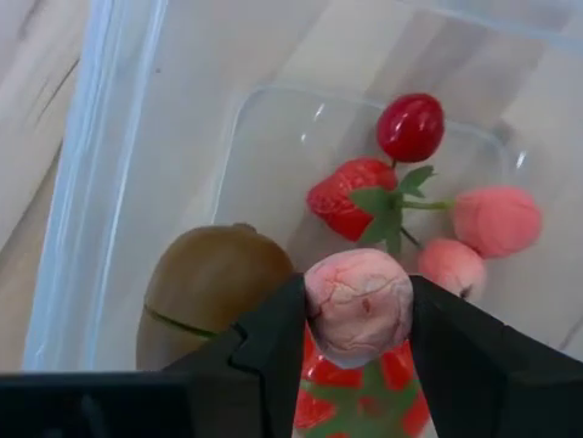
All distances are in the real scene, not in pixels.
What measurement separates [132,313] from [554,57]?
21.8cm

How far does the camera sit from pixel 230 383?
46 mm

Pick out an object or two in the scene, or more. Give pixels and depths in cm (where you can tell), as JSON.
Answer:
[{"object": "strawberry", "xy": [346, 206], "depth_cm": 14.8}, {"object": "brown ball", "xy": [213, 286], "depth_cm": 12.8}, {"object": "clear tupperware", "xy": [111, 183]}, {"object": "small red ball", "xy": [412, 125], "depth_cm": 14.6}, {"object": "red fruit", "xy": [346, 396], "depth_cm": 13.0}]

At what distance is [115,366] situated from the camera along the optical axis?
0.175 meters

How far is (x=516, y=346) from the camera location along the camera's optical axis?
63 millimetres

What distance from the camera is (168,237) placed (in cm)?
17.3

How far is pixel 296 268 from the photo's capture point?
0.173m

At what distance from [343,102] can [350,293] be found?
0.328 feet

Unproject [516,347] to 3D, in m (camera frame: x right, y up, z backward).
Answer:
(0.038, -0.022, -0.063)

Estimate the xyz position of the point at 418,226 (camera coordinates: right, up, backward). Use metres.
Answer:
(0.056, -0.004, -0.170)

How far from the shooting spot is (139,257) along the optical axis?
0.568 feet

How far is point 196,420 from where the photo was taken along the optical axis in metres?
0.037

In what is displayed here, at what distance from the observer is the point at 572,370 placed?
0.055 meters

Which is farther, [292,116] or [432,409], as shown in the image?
[292,116]

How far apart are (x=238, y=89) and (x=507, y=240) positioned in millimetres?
123

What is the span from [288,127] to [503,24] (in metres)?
0.106

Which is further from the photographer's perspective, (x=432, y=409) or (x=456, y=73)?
(x=456, y=73)
